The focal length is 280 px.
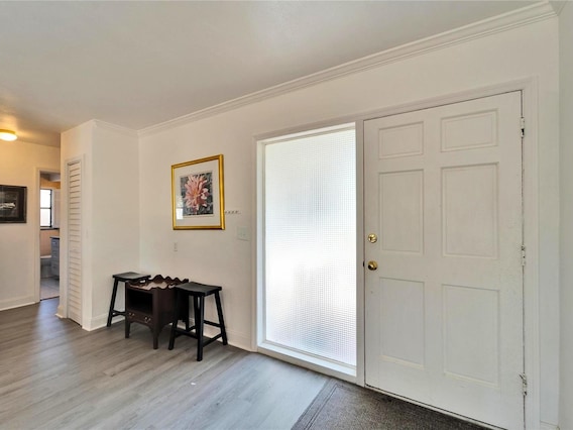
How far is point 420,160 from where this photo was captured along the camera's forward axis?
6.04ft

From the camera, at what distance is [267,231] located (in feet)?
8.76

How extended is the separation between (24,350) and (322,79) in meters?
3.67

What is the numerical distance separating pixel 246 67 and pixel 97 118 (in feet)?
7.04

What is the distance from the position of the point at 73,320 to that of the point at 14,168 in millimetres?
2437

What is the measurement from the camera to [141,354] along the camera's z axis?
2608mm

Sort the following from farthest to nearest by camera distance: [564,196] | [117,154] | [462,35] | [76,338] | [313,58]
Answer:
1. [117,154]
2. [76,338]
3. [313,58]
4. [462,35]
5. [564,196]

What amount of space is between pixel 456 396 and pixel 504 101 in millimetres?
1813

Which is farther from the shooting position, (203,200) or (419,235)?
(203,200)

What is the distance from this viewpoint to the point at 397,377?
6.34ft

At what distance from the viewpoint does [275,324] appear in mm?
2652

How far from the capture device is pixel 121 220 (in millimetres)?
3551

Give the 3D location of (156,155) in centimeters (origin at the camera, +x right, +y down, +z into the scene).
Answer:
(-163, -74, 354)

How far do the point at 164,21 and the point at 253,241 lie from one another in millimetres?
1739

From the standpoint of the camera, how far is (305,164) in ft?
8.03

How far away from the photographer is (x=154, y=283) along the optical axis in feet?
10.0

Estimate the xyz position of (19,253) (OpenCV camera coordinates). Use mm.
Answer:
(-3895, 568, 4141)

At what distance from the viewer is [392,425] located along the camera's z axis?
1.69 m

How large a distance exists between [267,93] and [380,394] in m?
2.56

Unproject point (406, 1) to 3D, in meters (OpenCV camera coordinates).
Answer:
(0.63, -1.13, 1.47)

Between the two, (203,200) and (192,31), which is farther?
(203,200)

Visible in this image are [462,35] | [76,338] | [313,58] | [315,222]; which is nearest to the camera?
[462,35]

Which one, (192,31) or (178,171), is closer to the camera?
(192,31)
